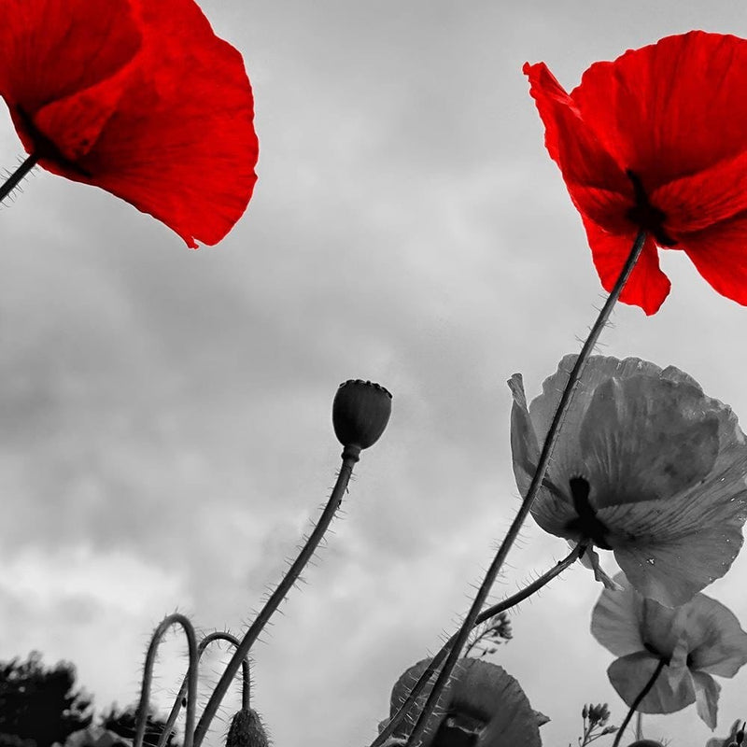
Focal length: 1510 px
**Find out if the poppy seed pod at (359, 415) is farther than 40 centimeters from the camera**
no

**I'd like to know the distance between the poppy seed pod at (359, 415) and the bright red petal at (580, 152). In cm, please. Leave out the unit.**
8.4

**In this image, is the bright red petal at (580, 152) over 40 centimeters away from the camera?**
no

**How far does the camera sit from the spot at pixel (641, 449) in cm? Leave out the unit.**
33.9

